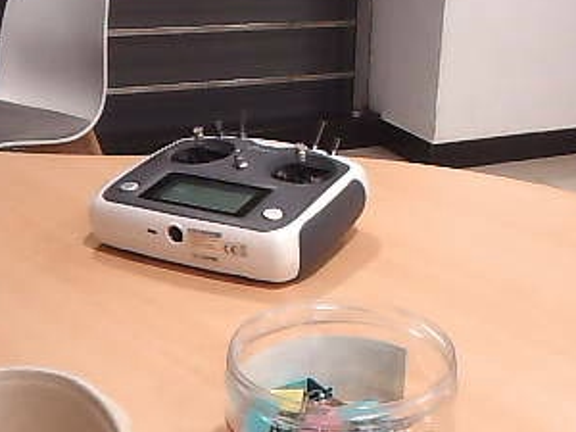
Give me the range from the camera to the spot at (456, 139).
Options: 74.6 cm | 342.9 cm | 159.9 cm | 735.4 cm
342.9 cm
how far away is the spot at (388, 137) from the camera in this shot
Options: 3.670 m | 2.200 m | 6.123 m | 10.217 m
3.670 m
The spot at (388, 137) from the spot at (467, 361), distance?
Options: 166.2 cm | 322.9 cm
322.9 cm
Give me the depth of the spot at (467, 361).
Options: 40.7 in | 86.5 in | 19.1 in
19.1 in
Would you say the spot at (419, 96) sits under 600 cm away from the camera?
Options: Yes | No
Yes
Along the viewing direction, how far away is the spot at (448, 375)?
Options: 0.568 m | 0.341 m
0.341 m
